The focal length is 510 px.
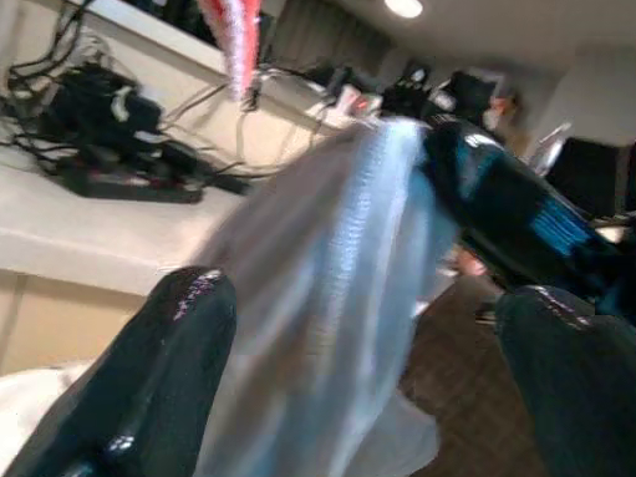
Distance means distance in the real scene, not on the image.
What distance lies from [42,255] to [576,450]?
45.6 centimetres

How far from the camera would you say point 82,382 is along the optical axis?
2.50 inches

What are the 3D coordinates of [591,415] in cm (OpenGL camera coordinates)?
(3.9, -2.5, -7.1)

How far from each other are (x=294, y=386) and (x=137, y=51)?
2.676ft

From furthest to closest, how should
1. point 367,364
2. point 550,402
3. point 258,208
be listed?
point 258,208
point 367,364
point 550,402

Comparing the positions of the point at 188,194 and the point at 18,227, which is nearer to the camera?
the point at 18,227

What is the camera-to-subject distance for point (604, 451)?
0.068 m

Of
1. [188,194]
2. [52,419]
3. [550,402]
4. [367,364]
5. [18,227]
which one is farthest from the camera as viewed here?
[188,194]

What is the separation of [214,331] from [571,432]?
6.0cm

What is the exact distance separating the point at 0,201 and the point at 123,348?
1.449 feet

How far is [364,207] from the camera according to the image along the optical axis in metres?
0.141

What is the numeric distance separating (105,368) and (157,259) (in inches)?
17.41

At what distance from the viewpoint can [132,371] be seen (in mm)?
64

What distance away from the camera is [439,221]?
0.157 meters

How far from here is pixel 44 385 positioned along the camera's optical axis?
1.209 feet

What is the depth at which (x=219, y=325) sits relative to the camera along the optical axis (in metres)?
0.093

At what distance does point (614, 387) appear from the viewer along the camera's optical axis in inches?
2.66

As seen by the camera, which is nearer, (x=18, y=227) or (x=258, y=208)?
(x=258, y=208)

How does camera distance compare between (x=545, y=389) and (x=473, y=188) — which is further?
(x=473, y=188)

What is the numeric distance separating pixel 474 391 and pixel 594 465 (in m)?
0.492

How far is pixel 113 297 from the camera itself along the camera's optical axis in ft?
1.603

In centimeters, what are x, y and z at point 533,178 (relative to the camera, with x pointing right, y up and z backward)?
(6.8, 1.9, -16.0)

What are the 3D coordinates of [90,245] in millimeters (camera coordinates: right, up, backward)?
(-203, -7, -452)
